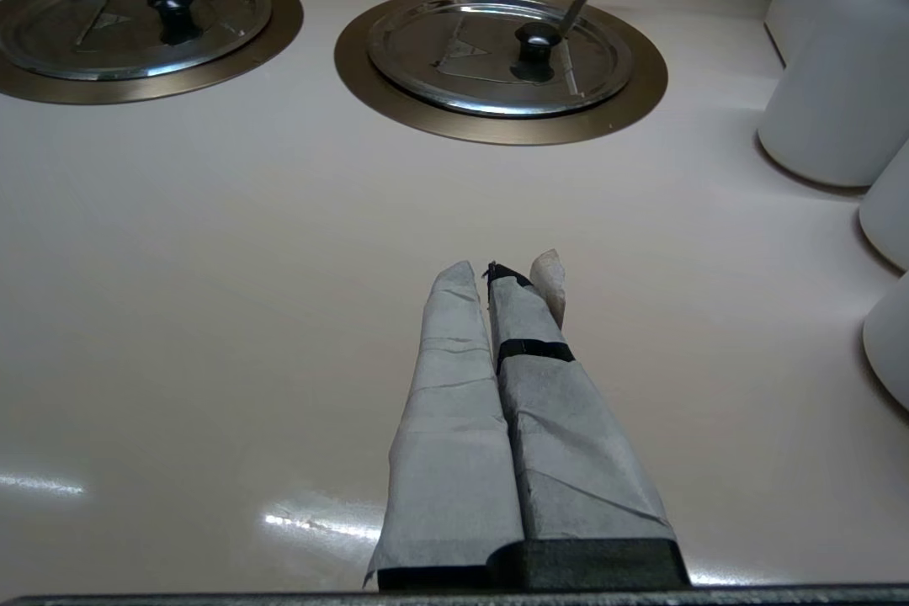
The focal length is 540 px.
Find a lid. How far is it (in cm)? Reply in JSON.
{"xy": [479, 55], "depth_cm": 48.5}
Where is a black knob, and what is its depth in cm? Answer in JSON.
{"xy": [539, 36], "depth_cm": 48.5}
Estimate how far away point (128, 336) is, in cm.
27.9
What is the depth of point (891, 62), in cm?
31.5
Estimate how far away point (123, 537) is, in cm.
22.2
